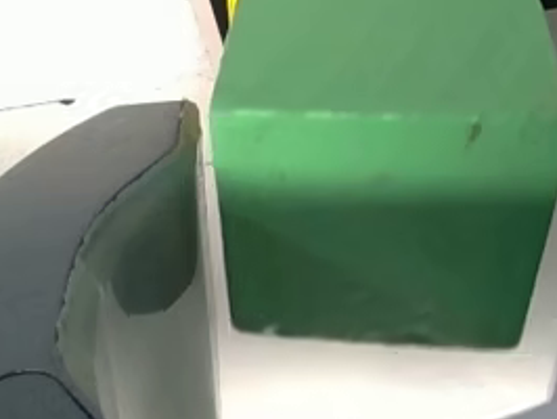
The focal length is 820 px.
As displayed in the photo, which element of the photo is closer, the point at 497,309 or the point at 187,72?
the point at 497,309

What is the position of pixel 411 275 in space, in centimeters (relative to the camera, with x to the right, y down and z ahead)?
(1.6, 0.8, 10.4)

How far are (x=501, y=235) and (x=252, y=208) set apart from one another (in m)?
0.029

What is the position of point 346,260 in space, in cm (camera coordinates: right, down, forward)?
(0.8, 0.6, 10.3)

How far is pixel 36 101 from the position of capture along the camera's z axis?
24.3 cm

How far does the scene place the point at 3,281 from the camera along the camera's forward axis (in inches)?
3.27

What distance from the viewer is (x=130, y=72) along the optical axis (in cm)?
23.3

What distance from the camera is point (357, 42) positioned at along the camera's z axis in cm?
10.1

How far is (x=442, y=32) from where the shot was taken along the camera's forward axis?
0.333 ft

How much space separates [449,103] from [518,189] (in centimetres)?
1.3

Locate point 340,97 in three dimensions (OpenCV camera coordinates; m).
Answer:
(0.007, -0.013, 0.094)

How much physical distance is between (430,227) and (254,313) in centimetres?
2.6

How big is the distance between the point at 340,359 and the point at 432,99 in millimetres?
230

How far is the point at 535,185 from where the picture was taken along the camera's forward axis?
9.5 cm

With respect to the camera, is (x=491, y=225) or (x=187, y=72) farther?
(x=187, y=72)

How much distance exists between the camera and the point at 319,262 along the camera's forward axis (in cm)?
10.4

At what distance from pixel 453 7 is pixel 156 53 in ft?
0.446

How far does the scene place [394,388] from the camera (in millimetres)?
321

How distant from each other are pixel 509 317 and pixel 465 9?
0.039m

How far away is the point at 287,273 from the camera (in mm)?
105
